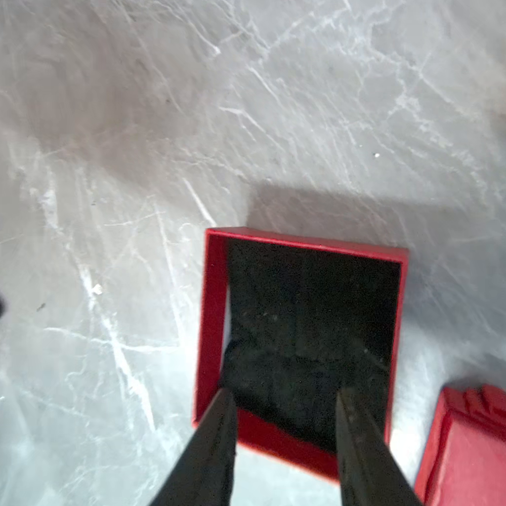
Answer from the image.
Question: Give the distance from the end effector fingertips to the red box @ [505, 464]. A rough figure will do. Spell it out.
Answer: Eight centimetres.

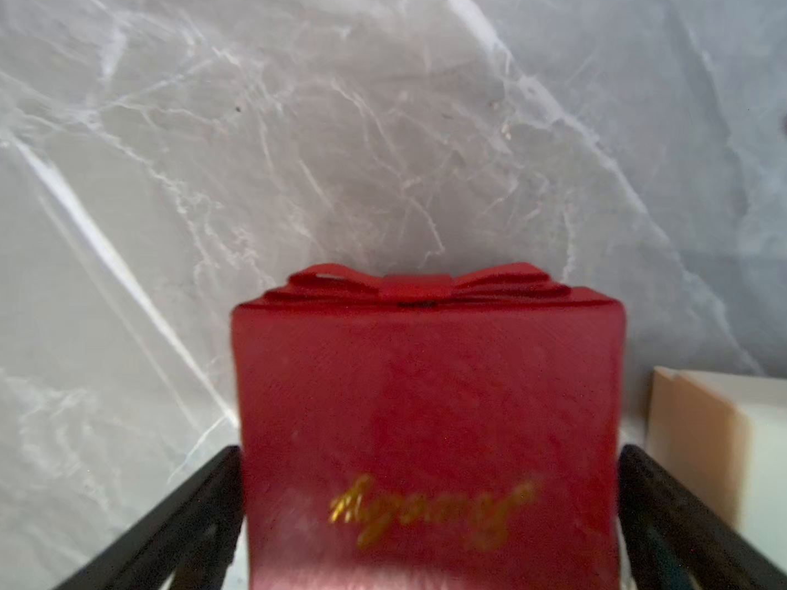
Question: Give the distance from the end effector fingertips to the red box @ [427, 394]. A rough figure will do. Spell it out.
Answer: Three centimetres.

